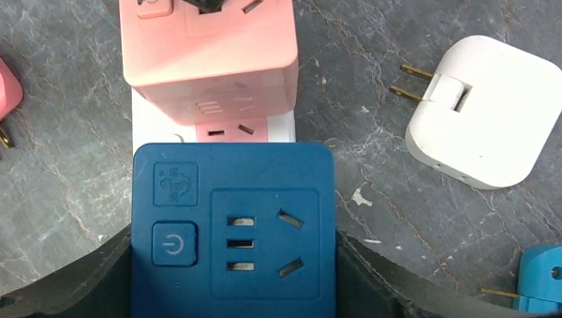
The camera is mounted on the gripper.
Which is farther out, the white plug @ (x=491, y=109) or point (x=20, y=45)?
point (x=20, y=45)

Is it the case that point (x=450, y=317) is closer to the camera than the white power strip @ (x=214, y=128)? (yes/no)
Yes

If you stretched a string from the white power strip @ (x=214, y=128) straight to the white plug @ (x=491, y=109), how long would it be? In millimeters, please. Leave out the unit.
130

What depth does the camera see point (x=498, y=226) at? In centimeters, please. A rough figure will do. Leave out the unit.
21

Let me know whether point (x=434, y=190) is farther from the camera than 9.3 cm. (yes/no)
Yes

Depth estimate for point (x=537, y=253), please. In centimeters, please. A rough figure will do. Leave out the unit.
19

